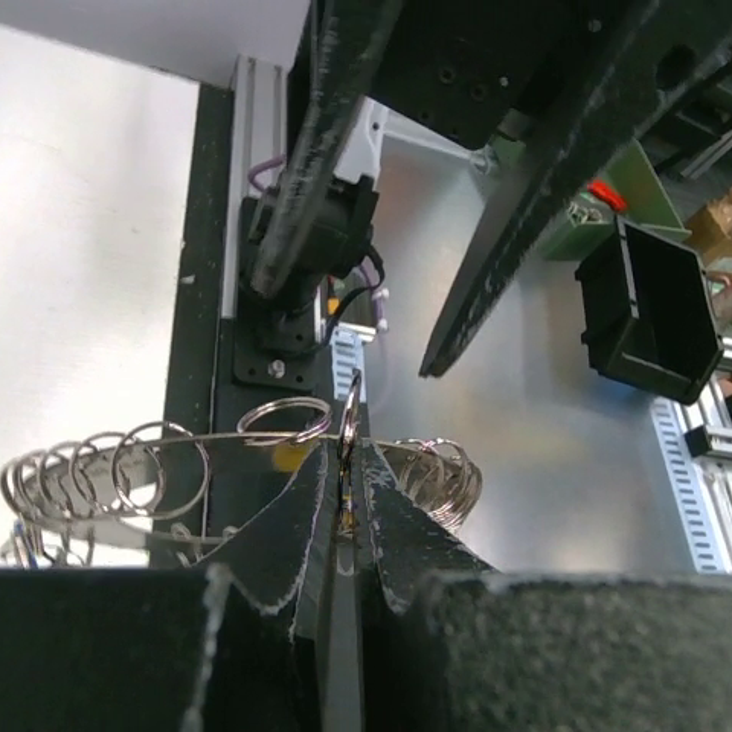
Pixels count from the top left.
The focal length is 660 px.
need width of the black bin located at (651,339)
I need it in cm. Reply in plain English. Answer: The true width of the black bin located at (651,339) is 15.6 centimetres.
how far away is the black bin located at (651,339) from the camera in this shot
I need it in cm. Reply in plain English. Answer: From the lens, the black bin located at (651,339) is about 74.3 centimetres away.
